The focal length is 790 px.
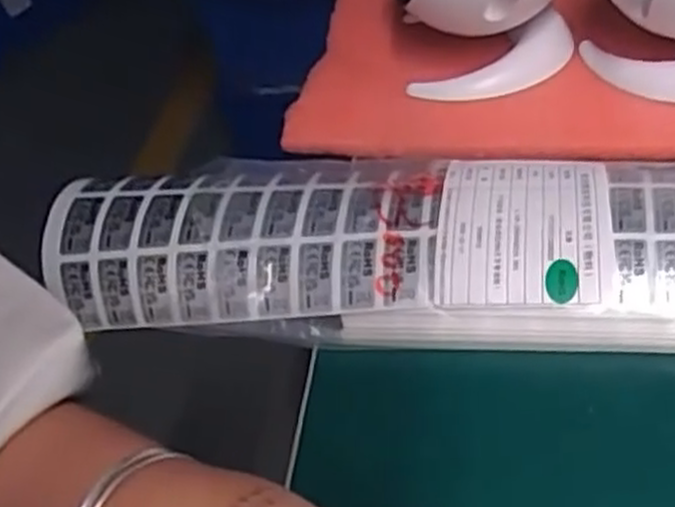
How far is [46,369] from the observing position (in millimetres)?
356

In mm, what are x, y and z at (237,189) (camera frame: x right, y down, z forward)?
(-44, -31, 392)

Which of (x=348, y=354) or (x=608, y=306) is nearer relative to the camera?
(x=608, y=306)

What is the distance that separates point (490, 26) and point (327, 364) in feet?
0.679

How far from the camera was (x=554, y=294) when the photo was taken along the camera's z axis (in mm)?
316

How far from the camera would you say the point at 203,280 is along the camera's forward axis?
0.370 meters

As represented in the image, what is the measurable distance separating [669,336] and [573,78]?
0.198 m

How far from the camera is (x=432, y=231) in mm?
345

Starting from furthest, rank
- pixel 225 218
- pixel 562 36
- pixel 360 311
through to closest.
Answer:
pixel 562 36 > pixel 225 218 > pixel 360 311

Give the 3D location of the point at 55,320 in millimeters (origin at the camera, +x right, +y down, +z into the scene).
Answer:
(-112, 27, 361)

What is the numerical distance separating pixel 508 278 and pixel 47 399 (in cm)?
19.4

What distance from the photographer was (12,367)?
34.8cm

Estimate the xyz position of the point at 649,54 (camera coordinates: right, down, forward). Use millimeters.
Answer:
(174, -112, 417)

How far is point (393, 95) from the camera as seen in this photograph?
0.461m

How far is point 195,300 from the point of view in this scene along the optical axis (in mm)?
371

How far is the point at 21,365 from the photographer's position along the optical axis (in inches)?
13.81

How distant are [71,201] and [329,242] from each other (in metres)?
0.133

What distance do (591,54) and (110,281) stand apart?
0.942ft

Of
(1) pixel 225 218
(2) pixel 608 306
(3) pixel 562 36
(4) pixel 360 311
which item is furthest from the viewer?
(3) pixel 562 36

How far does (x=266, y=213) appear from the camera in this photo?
1.237 ft

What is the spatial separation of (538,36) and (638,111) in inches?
3.15

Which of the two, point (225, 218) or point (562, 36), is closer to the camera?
point (225, 218)
